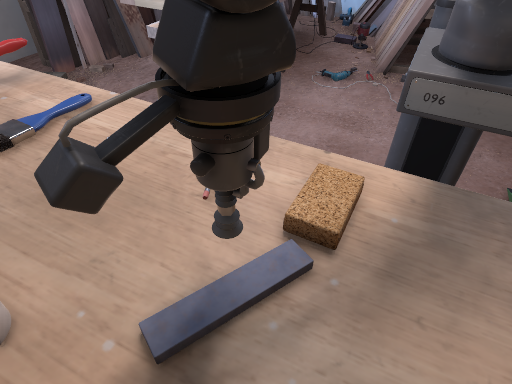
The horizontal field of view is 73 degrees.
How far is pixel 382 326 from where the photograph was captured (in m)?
0.31

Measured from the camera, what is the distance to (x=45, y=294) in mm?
329

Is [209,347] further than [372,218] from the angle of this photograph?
No

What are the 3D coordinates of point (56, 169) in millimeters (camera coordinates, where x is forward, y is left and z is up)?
(143, 83, 9)

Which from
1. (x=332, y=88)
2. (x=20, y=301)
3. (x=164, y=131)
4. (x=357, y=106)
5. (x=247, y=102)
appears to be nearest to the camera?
(x=247, y=102)

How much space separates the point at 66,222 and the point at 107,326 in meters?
0.15

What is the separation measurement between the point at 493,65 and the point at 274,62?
57.4 centimetres

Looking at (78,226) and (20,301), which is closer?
(20,301)

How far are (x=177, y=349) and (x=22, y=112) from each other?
0.53 m

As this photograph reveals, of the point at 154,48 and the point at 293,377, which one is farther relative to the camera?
the point at 293,377

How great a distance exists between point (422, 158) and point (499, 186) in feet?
4.03

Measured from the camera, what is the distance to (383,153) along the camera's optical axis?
208.2 centimetres

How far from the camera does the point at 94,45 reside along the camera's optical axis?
9.902ft

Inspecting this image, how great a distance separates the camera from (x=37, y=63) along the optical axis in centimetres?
305.0

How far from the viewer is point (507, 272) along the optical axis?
35.8cm

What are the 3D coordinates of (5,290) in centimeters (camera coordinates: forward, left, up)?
(33.2, 24.1, -9.5)

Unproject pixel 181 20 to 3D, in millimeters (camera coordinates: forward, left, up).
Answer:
(164, 35, 81)

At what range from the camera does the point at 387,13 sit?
11.955 feet

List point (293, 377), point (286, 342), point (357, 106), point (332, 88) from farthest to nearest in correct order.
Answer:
point (332, 88) > point (357, 106) > point (286, 342) > point (293, 377)

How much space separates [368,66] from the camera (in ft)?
10.30

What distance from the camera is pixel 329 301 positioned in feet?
1.08

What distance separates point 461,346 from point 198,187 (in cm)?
32.7

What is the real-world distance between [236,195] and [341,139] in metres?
2.06
